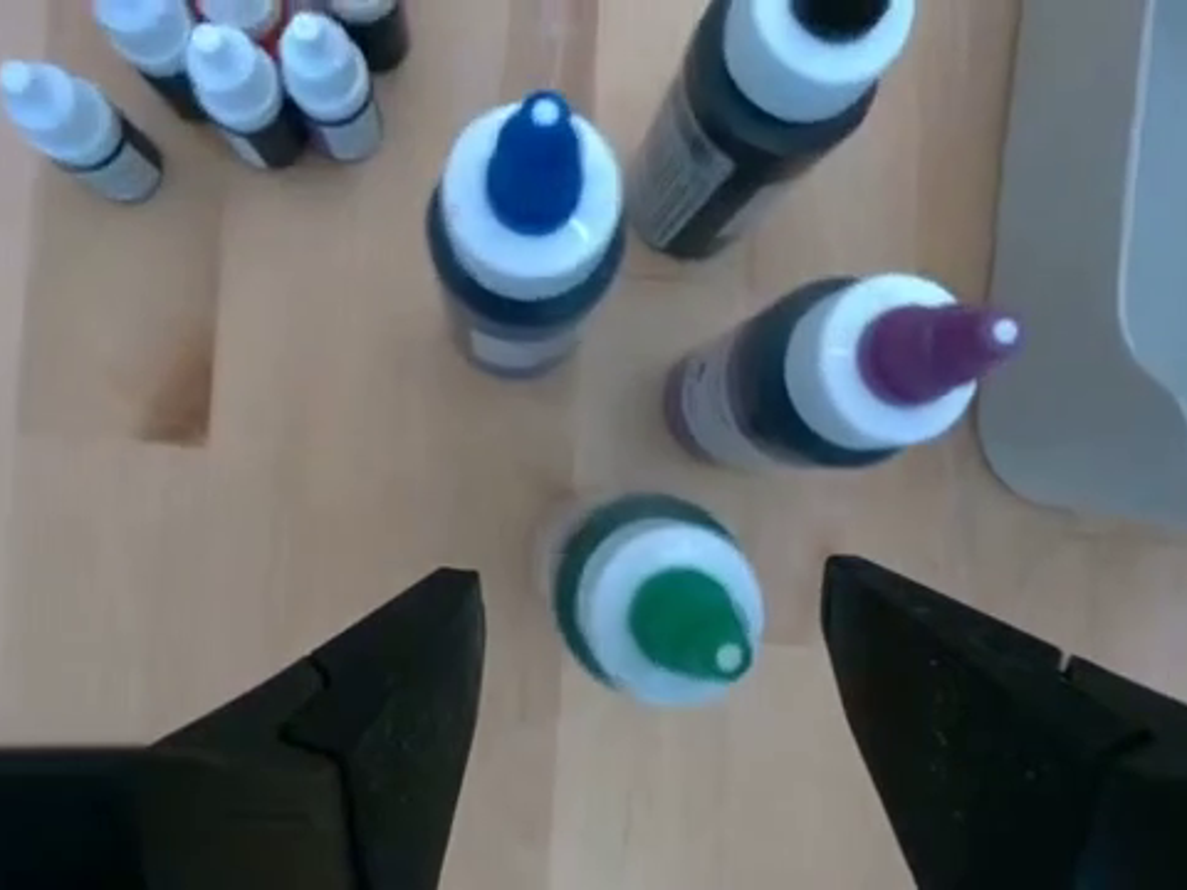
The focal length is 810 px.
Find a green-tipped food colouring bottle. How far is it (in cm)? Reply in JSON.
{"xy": [651, 569], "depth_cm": 11.6}
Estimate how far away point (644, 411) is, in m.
0.217
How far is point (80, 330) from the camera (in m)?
0.200
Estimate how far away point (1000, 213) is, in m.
0.226
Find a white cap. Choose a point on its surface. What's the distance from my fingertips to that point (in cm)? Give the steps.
Where the fingertips would meet: pixel (657, 587), depth ≈ 10.9 cm
White cap: pixel (58, 107), depth ≈ 16.3 cm
Ahead = object depth − fingertip depth = 16.3 − 10.9 = 5.4 cm
Right of the fingertips ≈ -11.7 cm
Down from the fingertips ≈ -8.9 cm
Total distance = √(ahead² + right² + down²) = √(5.4² + (-11.7)² + (-8.9)²) = 15.7 cm
